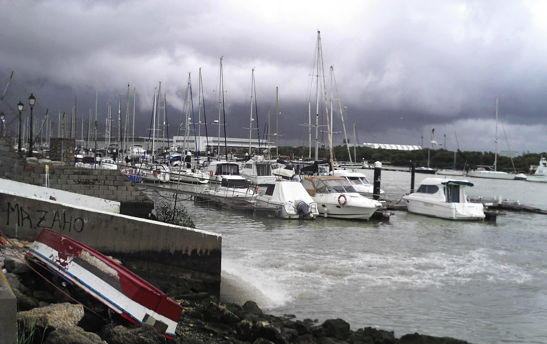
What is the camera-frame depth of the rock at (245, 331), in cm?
704.7
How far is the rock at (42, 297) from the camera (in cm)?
637.5
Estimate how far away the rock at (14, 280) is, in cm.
616.0
